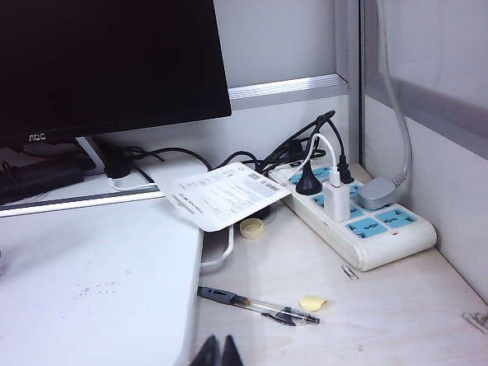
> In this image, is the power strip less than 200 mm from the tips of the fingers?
No
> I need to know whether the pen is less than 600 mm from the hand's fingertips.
Yes
